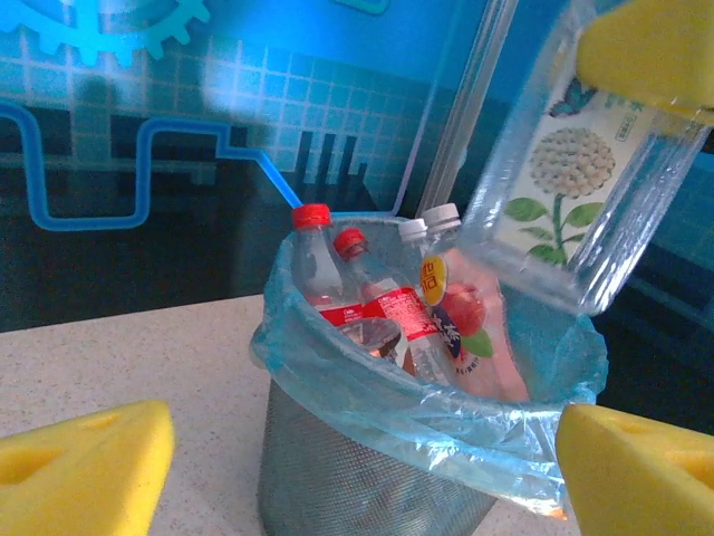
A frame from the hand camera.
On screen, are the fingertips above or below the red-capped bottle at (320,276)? Below.
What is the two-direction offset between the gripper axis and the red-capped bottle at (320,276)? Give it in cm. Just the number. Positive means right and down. -3.4, 8.8
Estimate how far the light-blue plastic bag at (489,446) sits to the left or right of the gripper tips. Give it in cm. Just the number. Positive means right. 7.1
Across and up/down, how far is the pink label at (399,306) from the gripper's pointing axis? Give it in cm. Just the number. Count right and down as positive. 3.0, 11.9
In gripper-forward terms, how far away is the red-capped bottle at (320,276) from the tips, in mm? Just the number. 232
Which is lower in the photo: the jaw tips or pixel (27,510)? Pixel (27,510).
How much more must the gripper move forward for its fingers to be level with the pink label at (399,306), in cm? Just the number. 23.8
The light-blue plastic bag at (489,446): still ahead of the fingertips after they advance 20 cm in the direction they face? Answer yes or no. No.
